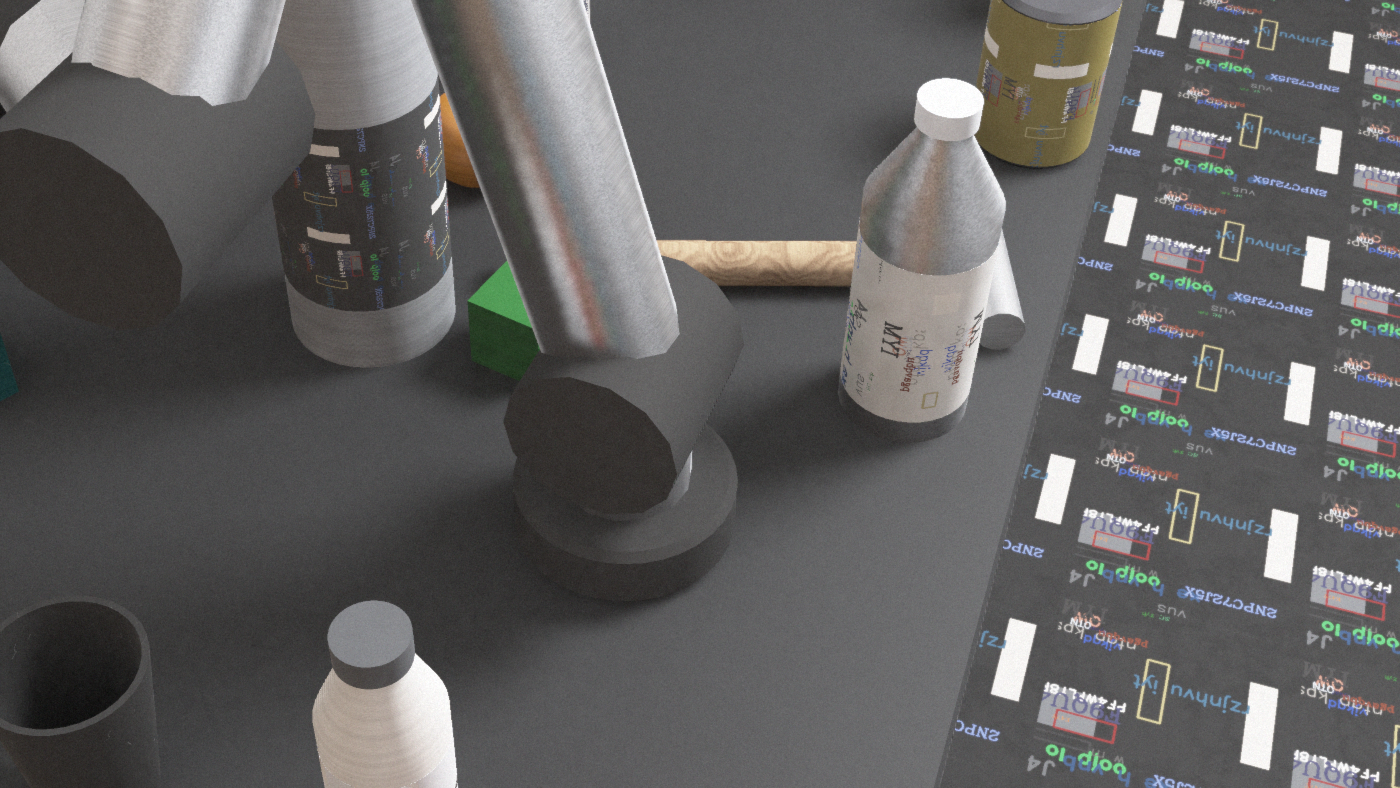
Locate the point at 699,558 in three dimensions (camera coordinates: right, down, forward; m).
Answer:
(0.000, 0.077, 0.864)

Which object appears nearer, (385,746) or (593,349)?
(385,746)

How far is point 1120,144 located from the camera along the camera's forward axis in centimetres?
247.6

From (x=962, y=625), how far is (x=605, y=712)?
17.4 centimetres

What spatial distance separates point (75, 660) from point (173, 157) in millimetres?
270

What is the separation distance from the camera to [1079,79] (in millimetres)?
1068

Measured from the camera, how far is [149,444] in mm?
929

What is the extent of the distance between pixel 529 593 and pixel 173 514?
18.1 cm

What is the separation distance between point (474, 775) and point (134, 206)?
1.053ft

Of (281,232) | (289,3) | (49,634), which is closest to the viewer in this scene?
(49,634)

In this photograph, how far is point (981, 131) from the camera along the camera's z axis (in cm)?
111.6

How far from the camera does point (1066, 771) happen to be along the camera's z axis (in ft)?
5.81

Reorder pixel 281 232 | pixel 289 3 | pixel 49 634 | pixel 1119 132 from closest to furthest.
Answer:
pixel 49 634, pixel 289 3, pixel 281 232, pixel 1119 132

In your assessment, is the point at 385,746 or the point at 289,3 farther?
the point at 289,3

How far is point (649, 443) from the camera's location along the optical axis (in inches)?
31.20

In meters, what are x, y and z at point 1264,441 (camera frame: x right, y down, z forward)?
(0.639, 0.054, 2.092)

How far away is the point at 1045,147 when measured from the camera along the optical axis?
109.9cm

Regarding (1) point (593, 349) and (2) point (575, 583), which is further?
(2) point (575, 583)

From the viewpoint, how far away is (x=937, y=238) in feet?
2.80

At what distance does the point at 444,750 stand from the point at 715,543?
0.21m

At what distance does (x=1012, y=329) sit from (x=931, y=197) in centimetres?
16.4

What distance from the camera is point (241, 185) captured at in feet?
2.03

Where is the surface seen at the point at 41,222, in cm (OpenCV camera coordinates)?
(-21.6, -5.6, 60.6)
